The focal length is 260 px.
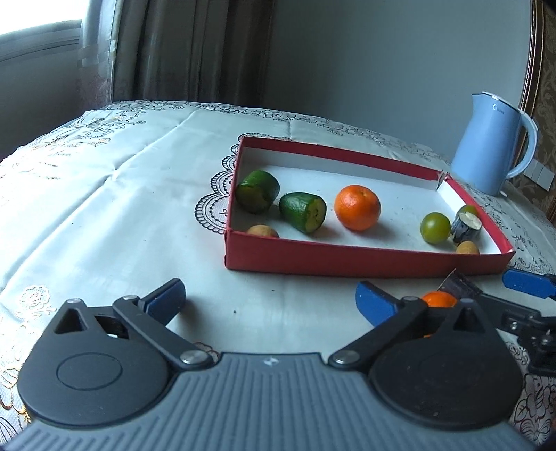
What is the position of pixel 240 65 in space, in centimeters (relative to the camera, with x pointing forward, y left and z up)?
(107.7, 14.6, 74.6)

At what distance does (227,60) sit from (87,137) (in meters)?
0.927

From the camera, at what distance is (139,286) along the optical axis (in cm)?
15.0

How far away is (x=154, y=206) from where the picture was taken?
0.728 feet

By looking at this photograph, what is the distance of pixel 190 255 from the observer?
0.599 feet

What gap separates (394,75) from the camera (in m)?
0.973

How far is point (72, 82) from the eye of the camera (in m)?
0.544

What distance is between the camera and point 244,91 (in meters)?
1.200

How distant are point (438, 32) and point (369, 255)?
1289mm

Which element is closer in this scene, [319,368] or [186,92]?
[319,368]

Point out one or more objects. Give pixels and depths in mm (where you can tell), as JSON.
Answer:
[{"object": "embroidered tablecloth", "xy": [104, 194], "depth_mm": 224}, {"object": "light blue kettle", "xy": [490, 153]}, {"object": "red box", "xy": [347, 258], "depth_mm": 171}]

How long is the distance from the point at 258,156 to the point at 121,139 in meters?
0.227

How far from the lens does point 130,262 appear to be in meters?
0.164

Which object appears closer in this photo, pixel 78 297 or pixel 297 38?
pixel 78 297

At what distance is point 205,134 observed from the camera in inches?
15.83

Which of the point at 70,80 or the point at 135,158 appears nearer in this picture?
the point at 135,158

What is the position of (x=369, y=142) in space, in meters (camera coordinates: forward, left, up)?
(0.522, -0.216, 0.171)

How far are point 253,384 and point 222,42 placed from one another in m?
1.098
